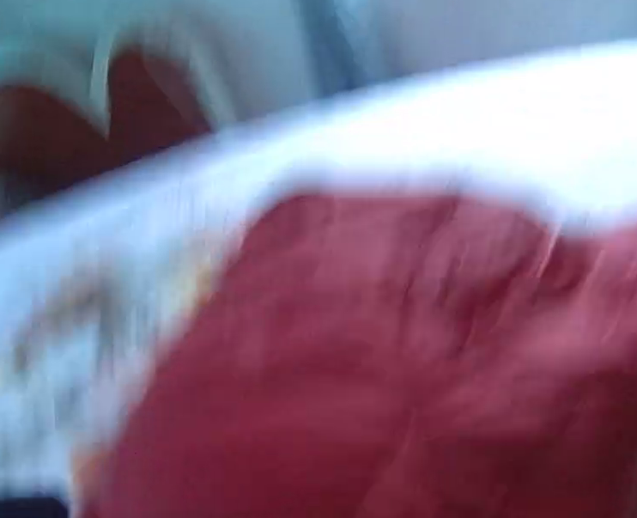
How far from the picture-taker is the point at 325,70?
1.506 m

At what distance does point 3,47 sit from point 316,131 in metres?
1.590

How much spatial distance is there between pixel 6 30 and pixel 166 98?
0.663 meters

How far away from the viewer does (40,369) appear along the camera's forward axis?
0.534 m

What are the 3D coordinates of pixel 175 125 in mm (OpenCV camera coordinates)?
(-412, -390, 1784)

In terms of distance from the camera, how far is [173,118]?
177.3cm

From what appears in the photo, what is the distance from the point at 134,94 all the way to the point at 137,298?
1350 millimetres

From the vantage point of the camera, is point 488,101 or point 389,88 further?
point 389,88

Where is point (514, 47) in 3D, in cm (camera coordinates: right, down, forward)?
(45.8, -54.4, 148.5)

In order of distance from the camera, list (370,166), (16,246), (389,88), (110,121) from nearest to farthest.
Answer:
1. (370,166)
2. (16,246)
3. (389,88)
4. (110,121)

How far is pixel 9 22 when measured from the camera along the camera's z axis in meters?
1.788

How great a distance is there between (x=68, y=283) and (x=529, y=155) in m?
0.506

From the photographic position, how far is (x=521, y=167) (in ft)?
1.542

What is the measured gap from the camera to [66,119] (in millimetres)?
1878

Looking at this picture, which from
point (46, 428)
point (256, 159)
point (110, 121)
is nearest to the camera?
point (46, 428)

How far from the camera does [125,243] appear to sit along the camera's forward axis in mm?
723

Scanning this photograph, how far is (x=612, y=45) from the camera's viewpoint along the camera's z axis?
1.389 m

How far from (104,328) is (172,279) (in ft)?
0.253

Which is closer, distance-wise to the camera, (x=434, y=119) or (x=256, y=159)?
(x=434, y=119)

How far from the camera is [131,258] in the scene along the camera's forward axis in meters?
0.679

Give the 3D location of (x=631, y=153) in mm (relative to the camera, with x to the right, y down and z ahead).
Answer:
(219, -85, 419)

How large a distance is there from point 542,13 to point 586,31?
0.371 ft
